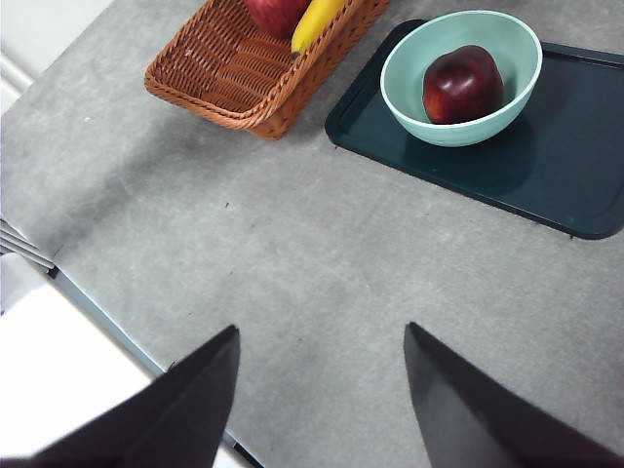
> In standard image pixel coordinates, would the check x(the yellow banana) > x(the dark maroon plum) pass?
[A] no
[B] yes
A
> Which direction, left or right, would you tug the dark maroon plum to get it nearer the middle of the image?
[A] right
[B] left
B
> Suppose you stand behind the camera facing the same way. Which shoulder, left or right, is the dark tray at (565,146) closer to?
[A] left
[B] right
B
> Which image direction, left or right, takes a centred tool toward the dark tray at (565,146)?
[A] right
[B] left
A
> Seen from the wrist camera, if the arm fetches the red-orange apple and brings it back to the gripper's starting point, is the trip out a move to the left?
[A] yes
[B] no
A
